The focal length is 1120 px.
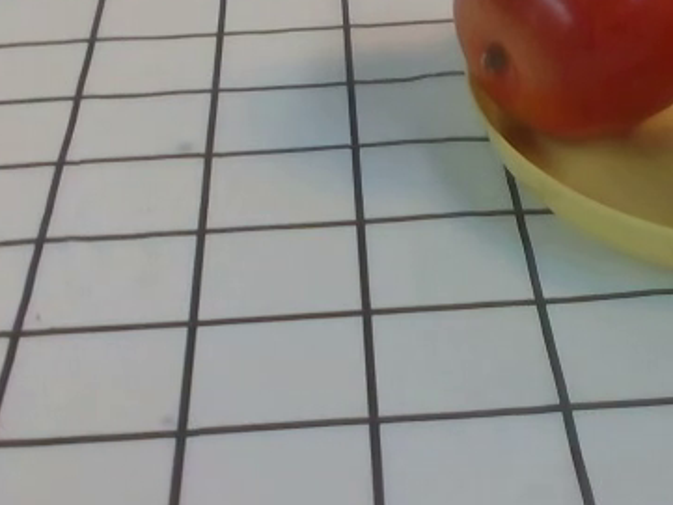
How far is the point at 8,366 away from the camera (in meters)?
0.303

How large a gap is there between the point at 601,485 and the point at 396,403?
2.15 inches

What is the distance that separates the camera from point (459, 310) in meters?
0.307

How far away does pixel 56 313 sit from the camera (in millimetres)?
317

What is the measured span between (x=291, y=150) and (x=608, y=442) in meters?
0.152

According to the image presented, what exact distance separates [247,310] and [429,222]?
0.063m

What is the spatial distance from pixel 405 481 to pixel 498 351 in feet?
0.161

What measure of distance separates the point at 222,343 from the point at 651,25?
0.480 feet

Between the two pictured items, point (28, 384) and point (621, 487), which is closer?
point (621, 487)

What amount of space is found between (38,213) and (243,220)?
65 mm

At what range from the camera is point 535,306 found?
306 millimetres

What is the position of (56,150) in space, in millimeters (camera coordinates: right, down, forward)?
(-93, -34, 379)

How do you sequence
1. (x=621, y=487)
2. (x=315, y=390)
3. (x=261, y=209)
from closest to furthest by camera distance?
(x=621, y=487) < (x=315, y=390) < (x=261, y=209)

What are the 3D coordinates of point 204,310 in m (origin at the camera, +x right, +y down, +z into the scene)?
(-0.037, 0.016, 0.315)

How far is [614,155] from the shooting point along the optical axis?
35.1cm

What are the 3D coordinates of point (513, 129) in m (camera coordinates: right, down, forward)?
(0.056, -0.039, 0.358)

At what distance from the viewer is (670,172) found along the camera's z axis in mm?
343

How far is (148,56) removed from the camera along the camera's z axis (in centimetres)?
42.1

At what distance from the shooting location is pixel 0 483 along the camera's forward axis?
0.273m

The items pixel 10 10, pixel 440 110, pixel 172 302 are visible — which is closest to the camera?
pixel 172 302

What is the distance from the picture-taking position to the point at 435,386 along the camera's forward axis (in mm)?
286

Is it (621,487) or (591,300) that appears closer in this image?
(621,487)
